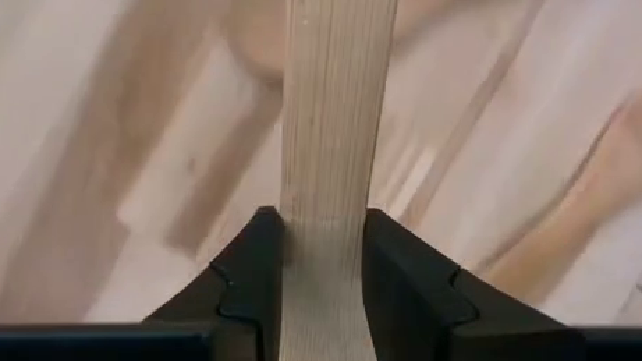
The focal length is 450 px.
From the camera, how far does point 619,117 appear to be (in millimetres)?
284

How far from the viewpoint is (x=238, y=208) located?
0.223 m

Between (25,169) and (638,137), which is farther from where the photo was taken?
(638,137)

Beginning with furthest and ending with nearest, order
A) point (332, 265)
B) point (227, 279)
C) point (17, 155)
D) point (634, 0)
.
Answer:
point (634, 0)
point (17, 155)
point (332, 265)
point (227, 279)

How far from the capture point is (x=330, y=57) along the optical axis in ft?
0.279

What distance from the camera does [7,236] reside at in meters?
0.191

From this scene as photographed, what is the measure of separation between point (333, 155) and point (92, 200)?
153mm

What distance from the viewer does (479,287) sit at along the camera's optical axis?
71 millimetres

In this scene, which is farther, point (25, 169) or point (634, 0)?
point (634, 0)

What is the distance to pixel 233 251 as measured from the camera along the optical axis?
0.261ft

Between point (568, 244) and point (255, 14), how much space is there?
0.233m

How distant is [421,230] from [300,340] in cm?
16.3

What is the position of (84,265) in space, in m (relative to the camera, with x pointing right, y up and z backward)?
(-0.112, -0.040, -0.205)

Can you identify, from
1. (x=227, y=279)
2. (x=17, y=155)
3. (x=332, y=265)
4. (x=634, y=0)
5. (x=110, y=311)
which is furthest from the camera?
(x=634, y=0)

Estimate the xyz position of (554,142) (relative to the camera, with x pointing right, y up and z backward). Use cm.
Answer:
(13.6, 2.2, -27.6)

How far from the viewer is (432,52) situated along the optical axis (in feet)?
0.786

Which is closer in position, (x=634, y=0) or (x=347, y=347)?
(x=347, y=347)

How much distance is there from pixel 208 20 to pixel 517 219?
8.18 inches

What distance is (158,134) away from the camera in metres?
0.203

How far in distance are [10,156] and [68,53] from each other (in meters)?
0.052

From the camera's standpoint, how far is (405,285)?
0.075m

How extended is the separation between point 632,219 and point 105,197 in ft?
1.040

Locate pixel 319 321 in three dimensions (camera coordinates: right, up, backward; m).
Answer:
(-0.001, -0.032, -0.106)
